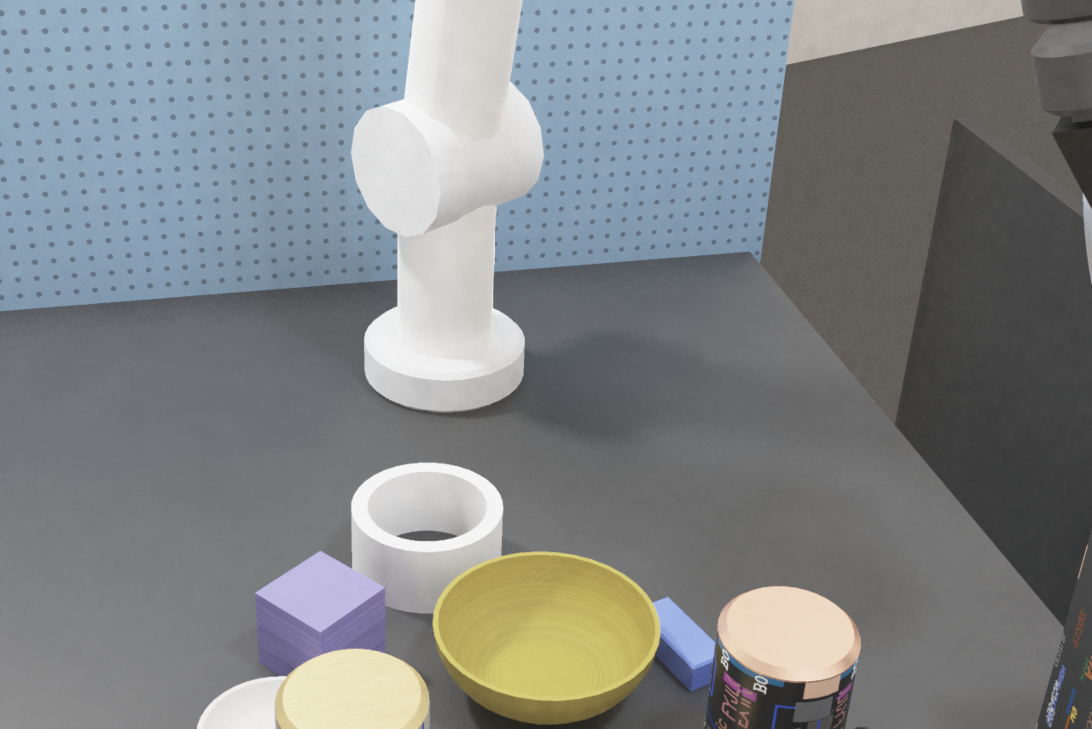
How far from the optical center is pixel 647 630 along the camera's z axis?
908 millimetres

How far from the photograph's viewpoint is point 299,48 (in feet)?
4.01

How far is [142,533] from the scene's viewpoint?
1.02m

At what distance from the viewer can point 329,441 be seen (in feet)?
3.69

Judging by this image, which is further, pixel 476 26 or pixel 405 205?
pixel 405 205

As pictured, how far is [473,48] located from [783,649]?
0.47 meters

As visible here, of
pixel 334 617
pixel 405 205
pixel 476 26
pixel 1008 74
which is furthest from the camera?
pixel 1008 74

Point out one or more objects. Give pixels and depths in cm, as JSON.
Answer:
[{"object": "block", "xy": [683, 646], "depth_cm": 91.9}]

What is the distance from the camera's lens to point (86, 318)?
1.26 m

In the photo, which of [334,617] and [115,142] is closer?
[334,617]

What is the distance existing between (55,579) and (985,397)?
0.85m

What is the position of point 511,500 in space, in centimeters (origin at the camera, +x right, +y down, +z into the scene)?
(-2.4, 9.4, 107.2)

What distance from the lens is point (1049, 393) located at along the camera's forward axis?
1.33 m

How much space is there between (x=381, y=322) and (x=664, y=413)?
23.2 centimetres

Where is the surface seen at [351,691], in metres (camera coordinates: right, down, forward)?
(-0.094, 0.157, 0.743)

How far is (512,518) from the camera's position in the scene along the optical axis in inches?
41.52

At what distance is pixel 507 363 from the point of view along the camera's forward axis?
1170 mm

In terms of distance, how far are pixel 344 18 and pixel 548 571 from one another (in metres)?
0.51
